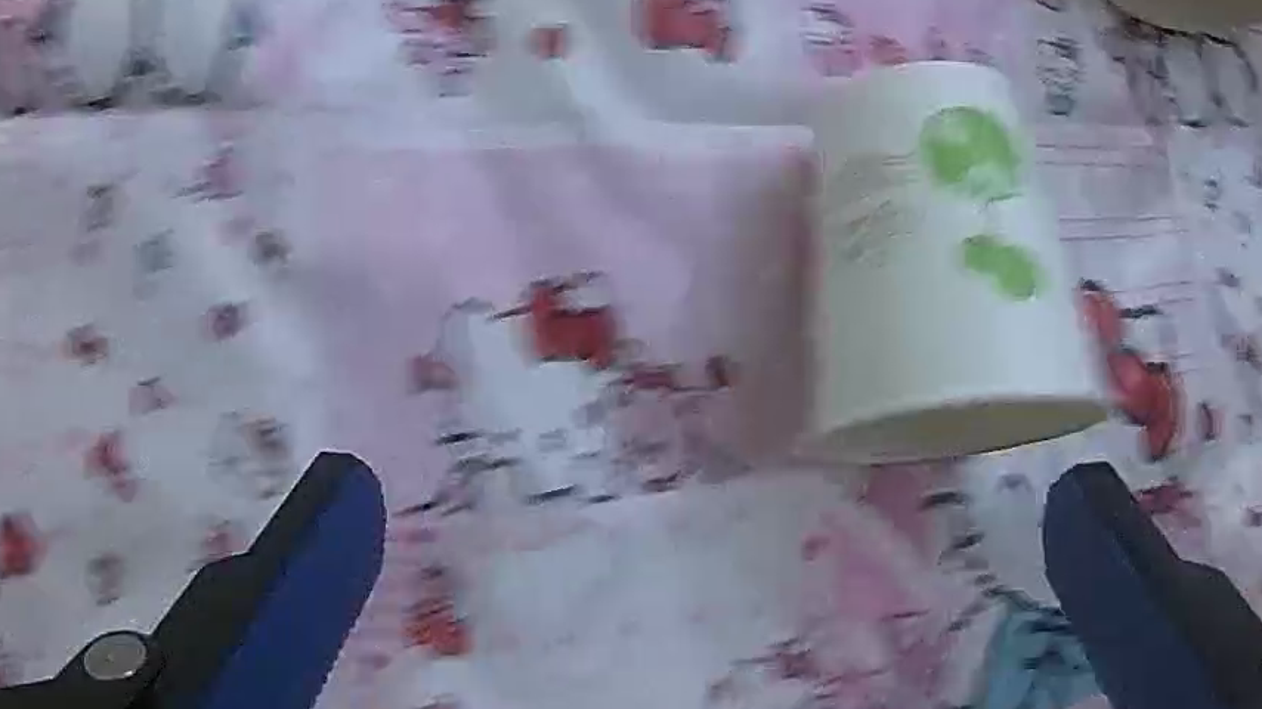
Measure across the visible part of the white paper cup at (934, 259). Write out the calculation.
True span: about 5.2 cm
Endpoints: (815, 281), (1056, 237)
Span in pixels = sqrt((1056 - 815)^2 + (281 - 237)^2) = 245 px
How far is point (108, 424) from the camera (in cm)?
16.1
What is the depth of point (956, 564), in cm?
21.8
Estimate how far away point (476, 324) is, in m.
0.198
